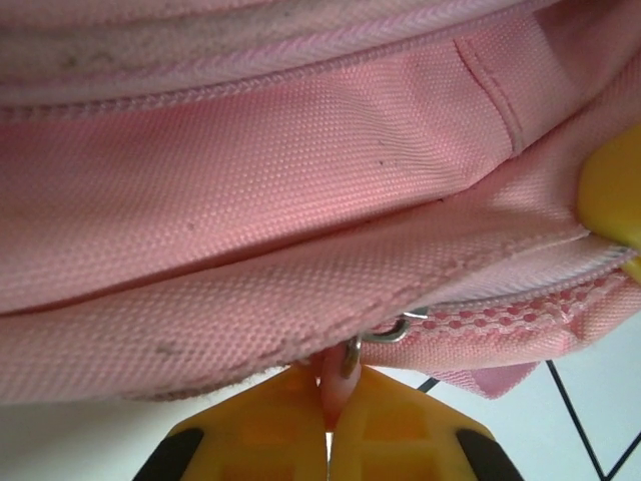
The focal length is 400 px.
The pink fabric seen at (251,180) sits 5.9 cm from the camera.
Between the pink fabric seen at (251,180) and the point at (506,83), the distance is 5.7 cm.
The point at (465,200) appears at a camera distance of 7.9 cm.
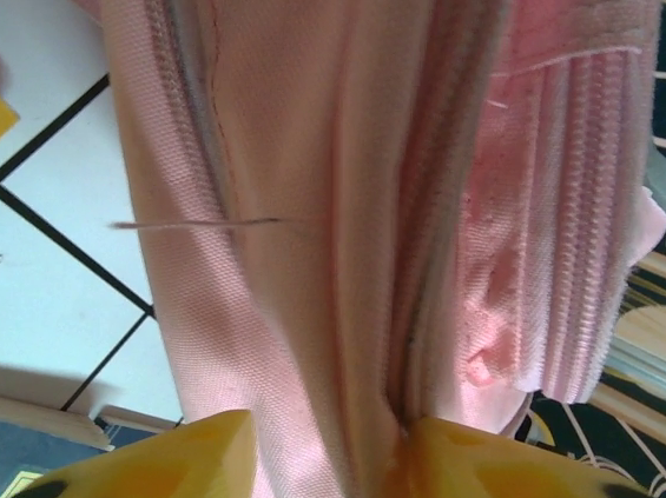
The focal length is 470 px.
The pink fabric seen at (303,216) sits 8.3 cm from the camera.
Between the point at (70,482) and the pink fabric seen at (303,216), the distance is 5.3 cm.
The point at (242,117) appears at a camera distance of 8.5 cm.
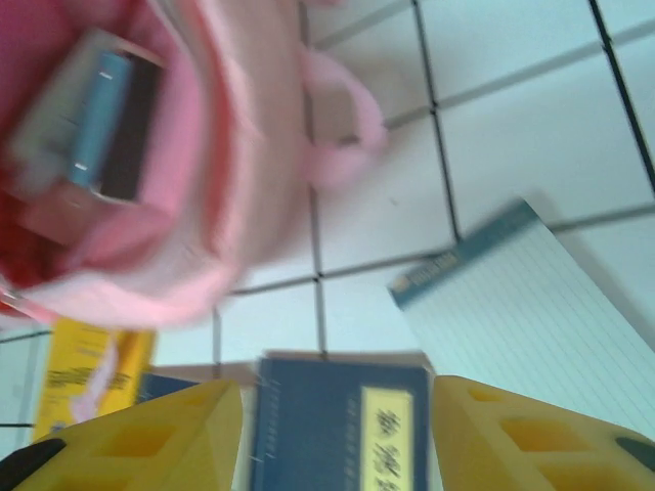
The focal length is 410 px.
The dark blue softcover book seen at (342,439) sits 24.5 cm from the camera.
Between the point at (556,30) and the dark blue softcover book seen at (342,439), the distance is 28.1 cm.
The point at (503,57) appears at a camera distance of 25.7 cm.
